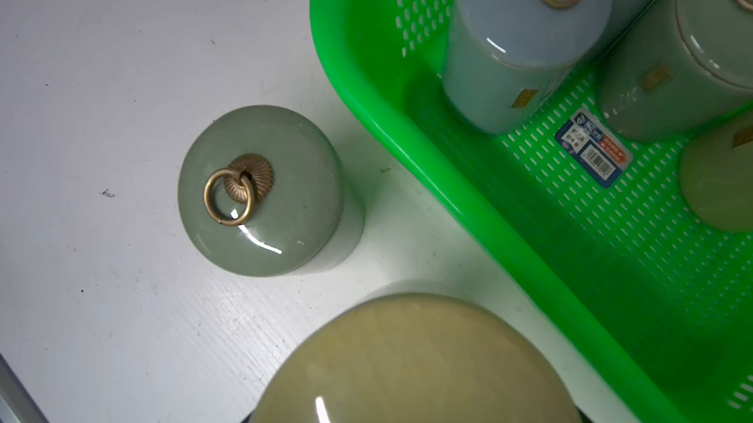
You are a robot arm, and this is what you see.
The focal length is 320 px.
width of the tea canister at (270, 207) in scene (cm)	7.7
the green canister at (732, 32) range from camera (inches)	6.3
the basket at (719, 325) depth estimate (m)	0.238
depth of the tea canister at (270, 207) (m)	0.146
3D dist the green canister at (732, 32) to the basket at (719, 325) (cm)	18.8
